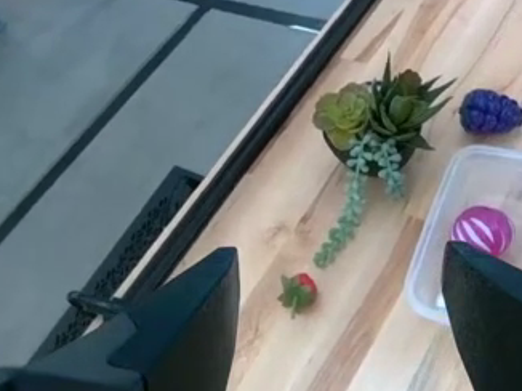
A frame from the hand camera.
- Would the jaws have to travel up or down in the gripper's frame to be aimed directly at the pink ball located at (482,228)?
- In the gripper frame, pointing straight at the pink ball located at (482,228) requires the gripper to move down.
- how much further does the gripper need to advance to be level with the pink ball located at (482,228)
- Something like 30.1 cm.
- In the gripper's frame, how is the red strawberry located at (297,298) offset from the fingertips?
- The gripper should go 0.5 cm to the left, 21.3 cm down and 31.4 cm forward.
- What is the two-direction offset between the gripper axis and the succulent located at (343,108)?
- The in-plane displacement from the gripper axis to the succulent located at (343,108) amounts to 4.1 cm to the right and 5.7 cm down.
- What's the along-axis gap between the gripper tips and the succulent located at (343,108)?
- Approximately 41.3 cm.
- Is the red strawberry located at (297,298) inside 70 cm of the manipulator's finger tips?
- Yep
